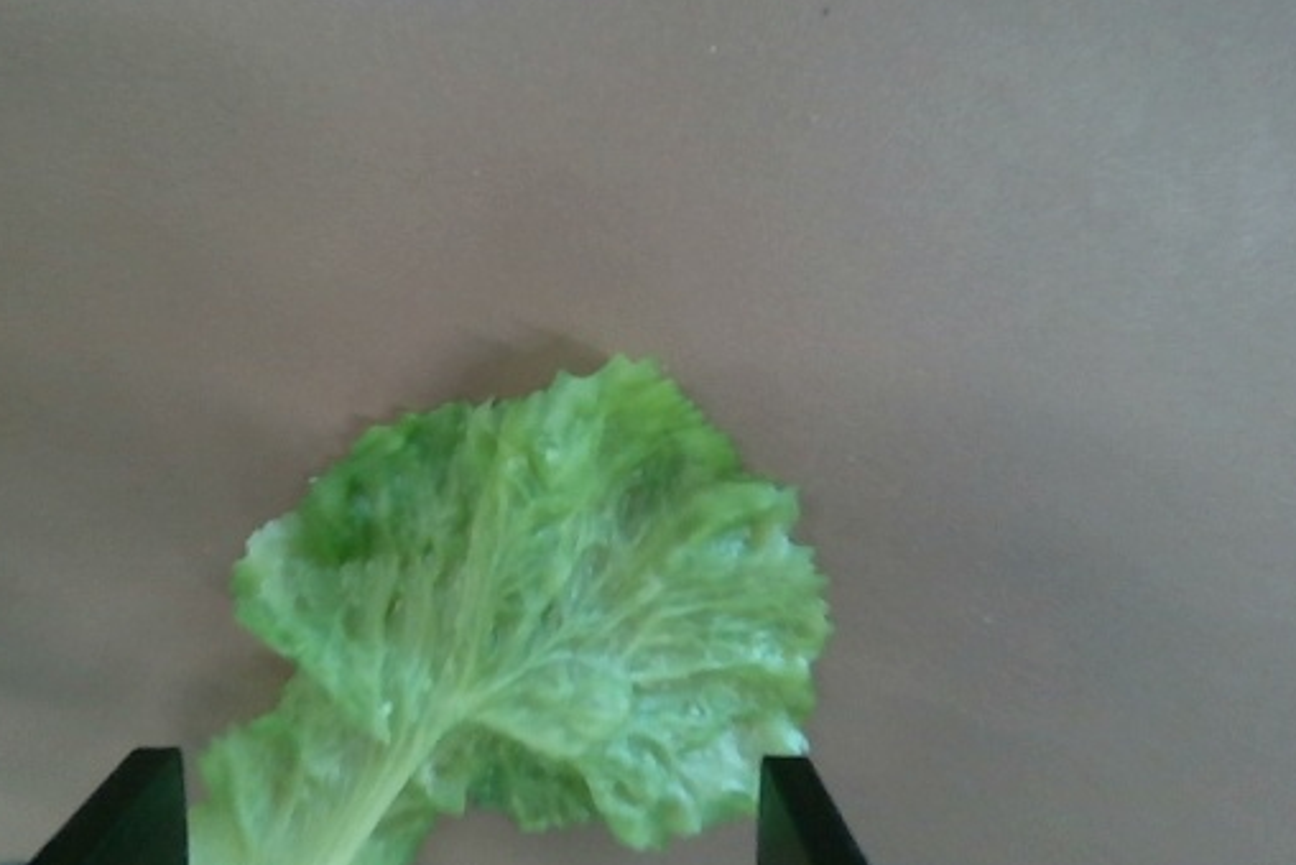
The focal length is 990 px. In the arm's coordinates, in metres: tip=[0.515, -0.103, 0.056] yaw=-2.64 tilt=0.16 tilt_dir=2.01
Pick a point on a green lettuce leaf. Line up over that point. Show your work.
Green lettuce leaf: at (547, 611)
Where the gripper would land: (491, 660)
Gap right in the image ≈ 0.012 m
Gap up in the image ≈ 0.011 m
Image right, in the arm's axes = (cos(yaw), sin(yaw)) = (cos(-2.64), sin(-2.64)) = (-0.877, -0.481)
Image up, in the arm's axes = (-sin(yaw), cos(yaw)) = (0.481, -0.877)
Move = gap right × image right + gap up × image up = 0.012 × (-0.877, -0.481) + 0.011 × (0.481, -0.877) = (-0.005, -0.015) m
Target = tip + move = (0.515, -0.103) + (-0.005, -0.015) = (0.510, -0.118) m
Distance to move = √((-0.005)² + (-0.015)²) = 0.016 m
Lined up before the move (within 0.02 m)? 0.016 < 0.02, so yes
